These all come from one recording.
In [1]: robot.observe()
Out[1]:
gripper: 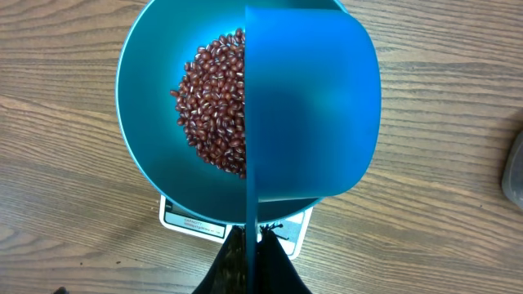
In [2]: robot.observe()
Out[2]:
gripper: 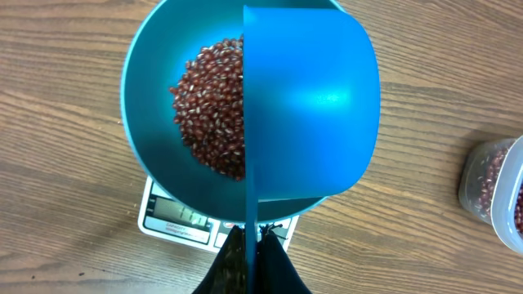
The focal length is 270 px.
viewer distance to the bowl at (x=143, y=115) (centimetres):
18.4
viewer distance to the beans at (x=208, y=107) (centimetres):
21.7
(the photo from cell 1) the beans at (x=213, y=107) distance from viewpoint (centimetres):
21.8
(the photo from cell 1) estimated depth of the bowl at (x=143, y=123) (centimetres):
19.3
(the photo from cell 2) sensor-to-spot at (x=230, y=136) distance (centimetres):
21.6
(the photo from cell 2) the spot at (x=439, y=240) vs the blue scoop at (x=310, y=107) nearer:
blue scoop at (x=310, y=107)
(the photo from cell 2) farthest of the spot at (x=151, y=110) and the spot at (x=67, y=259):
spot at (x=67, y=259)
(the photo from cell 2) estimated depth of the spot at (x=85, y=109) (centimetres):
26.4
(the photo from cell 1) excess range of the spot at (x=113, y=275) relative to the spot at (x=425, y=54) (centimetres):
6.9
